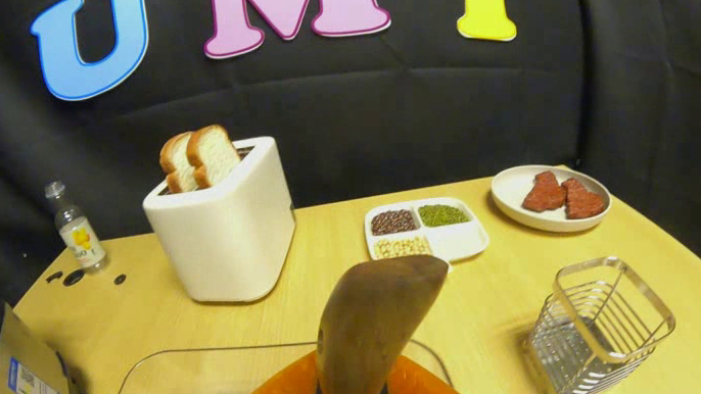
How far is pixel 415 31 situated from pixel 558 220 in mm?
501

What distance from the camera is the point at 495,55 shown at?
657 millimetres

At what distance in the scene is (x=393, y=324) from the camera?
8.2cm

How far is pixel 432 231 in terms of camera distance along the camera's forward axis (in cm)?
44.8

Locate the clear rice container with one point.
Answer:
[153, 389]

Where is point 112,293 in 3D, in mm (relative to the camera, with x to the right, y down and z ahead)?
(-378, 170, 394)

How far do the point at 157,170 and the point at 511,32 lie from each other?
0.887m

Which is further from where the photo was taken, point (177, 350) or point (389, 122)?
point (389, 122)

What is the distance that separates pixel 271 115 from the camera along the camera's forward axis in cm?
59.6

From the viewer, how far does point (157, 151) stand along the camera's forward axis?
0.559 m

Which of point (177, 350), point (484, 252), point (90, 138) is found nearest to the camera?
point (177, 350)

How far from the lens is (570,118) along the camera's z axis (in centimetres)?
79.2

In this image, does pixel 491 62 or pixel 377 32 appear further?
pixel 491 62

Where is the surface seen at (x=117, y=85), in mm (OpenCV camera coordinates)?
(-447, -250, 472)

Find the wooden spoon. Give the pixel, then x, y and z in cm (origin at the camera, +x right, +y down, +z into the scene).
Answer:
(370,328), at (0.5, 4.0, 8.1)

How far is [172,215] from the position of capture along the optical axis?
0.300 metres

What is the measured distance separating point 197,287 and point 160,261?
0.176m

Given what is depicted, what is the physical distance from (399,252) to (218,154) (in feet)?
0.868

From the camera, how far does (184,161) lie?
0.327 meters
